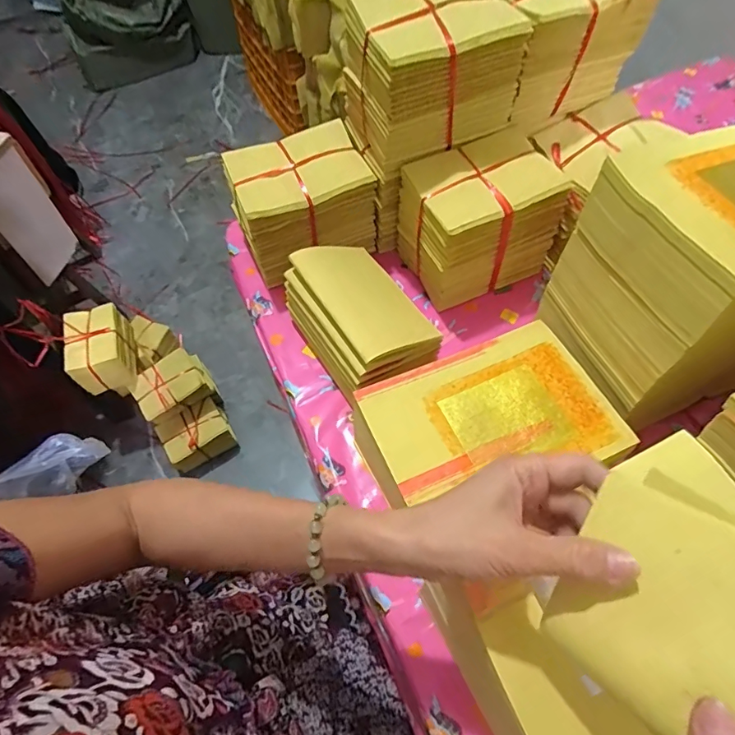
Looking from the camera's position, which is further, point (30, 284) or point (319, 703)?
point (30, 284)

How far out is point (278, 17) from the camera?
4.899 feet

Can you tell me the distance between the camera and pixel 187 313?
1528 mm

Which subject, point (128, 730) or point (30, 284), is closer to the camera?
point (128, 730)

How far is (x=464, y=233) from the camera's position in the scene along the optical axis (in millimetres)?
493

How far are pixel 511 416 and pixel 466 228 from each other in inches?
7.88

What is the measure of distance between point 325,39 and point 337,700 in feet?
5.365

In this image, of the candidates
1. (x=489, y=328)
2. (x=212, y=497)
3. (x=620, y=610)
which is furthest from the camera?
(x=489, y=328)

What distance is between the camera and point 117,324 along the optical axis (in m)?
1.098

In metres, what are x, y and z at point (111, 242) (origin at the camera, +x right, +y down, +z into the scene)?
(-0.946, -0.460, 1.715)

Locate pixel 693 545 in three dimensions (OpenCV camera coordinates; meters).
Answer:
(0.159, 0.087, 0.227)

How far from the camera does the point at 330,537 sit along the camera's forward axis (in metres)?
0.284

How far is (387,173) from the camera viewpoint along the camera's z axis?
536 mm

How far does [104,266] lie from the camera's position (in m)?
1.645

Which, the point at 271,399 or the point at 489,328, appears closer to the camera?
the point at 489,328

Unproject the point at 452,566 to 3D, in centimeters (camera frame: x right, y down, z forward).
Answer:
(4.5, 10.5, 24.5)

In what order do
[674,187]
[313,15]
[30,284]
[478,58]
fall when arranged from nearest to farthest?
[674,187] → [478,58] → [30,284] → [313,15]

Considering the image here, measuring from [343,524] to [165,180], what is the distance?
1.889 m

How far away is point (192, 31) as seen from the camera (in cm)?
207.2

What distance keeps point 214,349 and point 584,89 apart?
1228 millimetres

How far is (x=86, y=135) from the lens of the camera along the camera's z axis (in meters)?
1.962

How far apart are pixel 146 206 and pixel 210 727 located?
182.8 cm

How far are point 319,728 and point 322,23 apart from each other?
1637 millimetres
